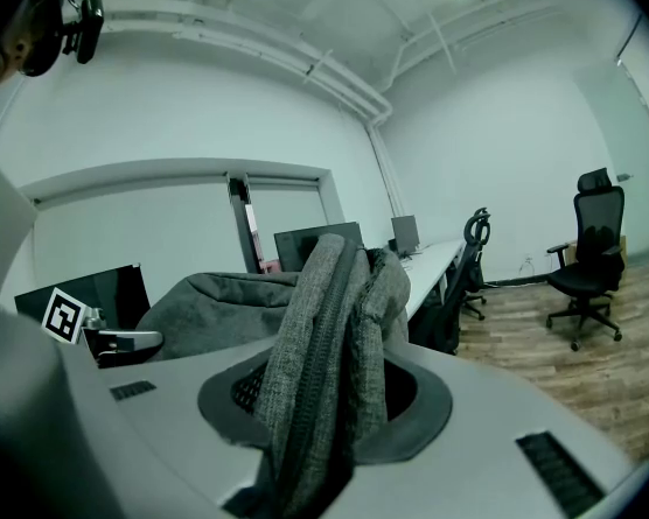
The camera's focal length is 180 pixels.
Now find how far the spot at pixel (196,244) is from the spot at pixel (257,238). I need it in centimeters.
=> 40.4 cm
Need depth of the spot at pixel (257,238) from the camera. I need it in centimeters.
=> 118.4 cm
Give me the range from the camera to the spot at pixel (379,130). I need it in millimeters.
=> 2280 mm
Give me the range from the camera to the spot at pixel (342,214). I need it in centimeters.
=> 150.9 cm
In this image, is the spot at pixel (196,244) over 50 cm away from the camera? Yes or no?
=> yes
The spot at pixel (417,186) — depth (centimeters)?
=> 218.2 cm
